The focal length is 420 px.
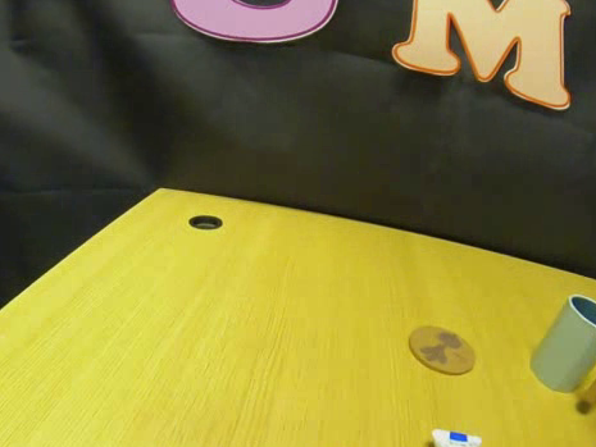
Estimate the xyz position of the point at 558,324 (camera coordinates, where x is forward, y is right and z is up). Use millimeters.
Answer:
(402, 315, -113)

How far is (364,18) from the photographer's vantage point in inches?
23.24

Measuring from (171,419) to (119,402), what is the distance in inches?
1.82

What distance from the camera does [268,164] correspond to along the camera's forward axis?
0.720 meters

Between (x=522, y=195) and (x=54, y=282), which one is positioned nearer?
(x=54, y=282)

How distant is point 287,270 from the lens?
0.539 meters

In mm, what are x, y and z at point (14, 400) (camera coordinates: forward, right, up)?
(241, -225, -155)

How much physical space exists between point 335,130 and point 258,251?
28.0cm

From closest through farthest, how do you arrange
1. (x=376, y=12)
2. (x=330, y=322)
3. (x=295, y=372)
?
(x=295, y=372) < (x=330, y=322) < (x=376, y=12)

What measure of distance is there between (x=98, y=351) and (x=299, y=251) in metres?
0.342

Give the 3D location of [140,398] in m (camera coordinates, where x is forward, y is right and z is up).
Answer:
(0.284, -0.125, -0.160)

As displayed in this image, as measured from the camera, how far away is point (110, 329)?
14.08 inches

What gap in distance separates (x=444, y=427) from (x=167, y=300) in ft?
1.069

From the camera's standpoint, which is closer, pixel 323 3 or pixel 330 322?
pixel 330 322

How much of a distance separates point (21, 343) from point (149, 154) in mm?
484

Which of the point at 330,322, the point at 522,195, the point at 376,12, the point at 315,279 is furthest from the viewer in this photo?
the point at 522,195

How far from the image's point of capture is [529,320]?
54.2 centimetres

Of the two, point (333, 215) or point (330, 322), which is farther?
point (333, 215)

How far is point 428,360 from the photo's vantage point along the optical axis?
0.410m

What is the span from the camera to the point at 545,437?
1.042ft

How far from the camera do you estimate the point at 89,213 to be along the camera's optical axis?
2.237 feet

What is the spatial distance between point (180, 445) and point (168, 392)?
0.197 feet

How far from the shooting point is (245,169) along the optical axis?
0.725m
